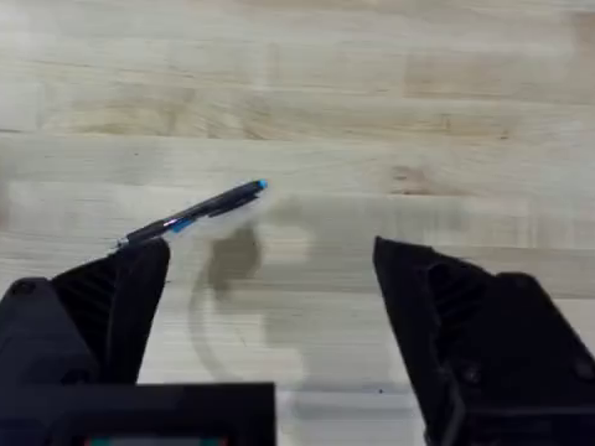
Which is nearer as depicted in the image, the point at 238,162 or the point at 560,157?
the point at 238,162

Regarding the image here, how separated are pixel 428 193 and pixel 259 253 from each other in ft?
0.540

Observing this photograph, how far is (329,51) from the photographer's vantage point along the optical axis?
1.387 ft

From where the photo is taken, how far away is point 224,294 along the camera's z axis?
404mm

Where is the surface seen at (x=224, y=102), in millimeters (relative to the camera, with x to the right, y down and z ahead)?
(-67, -111, 411)

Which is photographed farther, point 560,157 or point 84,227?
point 560,157

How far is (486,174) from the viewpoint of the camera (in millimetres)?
433

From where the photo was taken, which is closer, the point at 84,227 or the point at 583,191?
the point at 84,227

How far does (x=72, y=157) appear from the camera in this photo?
39.5cm

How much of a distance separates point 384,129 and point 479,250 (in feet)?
0.464

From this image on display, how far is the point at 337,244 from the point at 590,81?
0.288 m

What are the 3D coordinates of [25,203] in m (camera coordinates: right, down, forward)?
(-0.243, -0.017, 0.390)

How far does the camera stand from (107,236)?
1.300ft

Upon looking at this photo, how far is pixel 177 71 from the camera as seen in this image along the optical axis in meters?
0.408

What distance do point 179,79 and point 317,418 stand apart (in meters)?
0.331

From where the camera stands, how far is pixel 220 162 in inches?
16.07

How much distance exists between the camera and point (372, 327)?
41.6cm

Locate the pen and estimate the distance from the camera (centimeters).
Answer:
(196, 216), 39.9 centimeters
